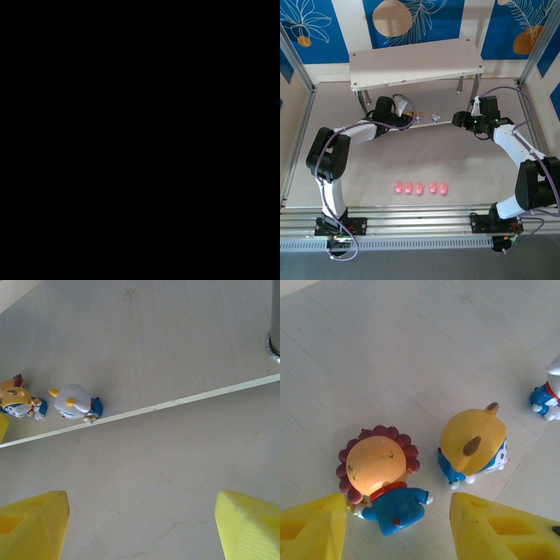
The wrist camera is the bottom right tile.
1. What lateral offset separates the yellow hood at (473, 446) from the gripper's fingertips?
Probably 1.1 inches right.
